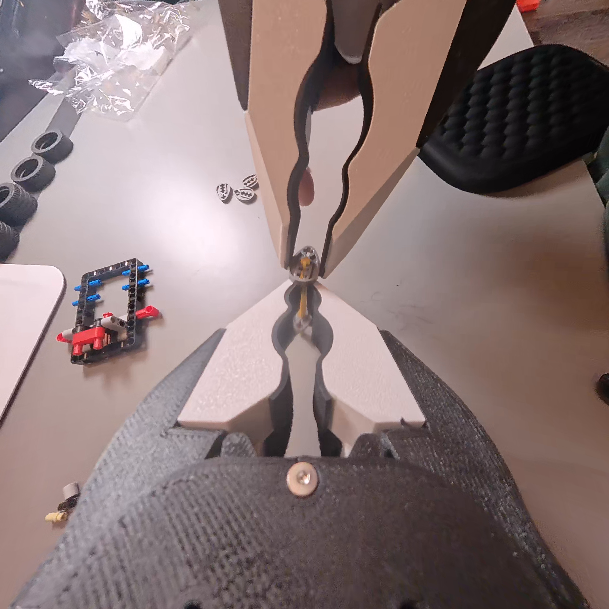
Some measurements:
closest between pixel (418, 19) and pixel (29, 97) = Pixel (418, 19)
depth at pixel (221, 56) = 36.1 centimetres
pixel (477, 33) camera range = 7.9 centimetres
